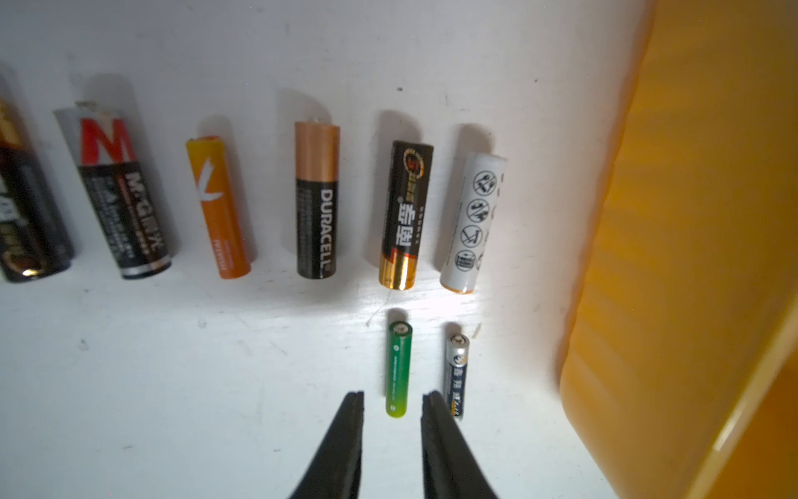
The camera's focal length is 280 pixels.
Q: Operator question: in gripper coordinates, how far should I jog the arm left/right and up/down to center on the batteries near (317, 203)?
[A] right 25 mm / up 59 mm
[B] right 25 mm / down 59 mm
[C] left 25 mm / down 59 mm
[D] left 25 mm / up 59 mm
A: D
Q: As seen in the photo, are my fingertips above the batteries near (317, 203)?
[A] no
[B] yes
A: A
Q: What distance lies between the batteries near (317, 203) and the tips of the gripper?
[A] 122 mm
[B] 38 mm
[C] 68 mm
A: C
